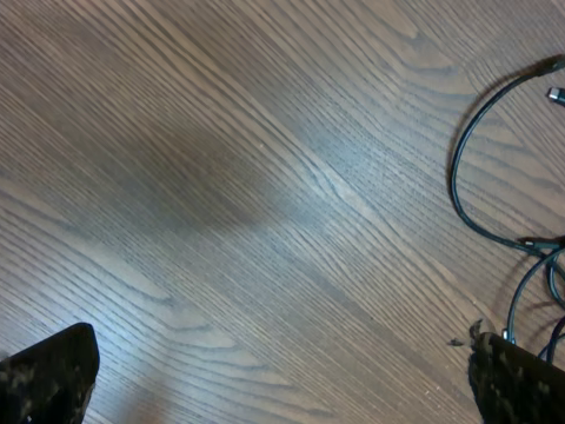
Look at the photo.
Can you measure point (82, 232) to point (472, 210) in cm? No need to be exact. Format: JSON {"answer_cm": 31}
Find the distance between point (200, 323) and point (498, 396). In cm, please. No need to be exact. Format: JSON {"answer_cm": 27}
Which is further off, point (498, 396) or point (82, 232)? Format: JSON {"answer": "point (82, 232)"}
Are the camera and point (396, 105) separated by more than 10 cm? Format: JSON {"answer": true}
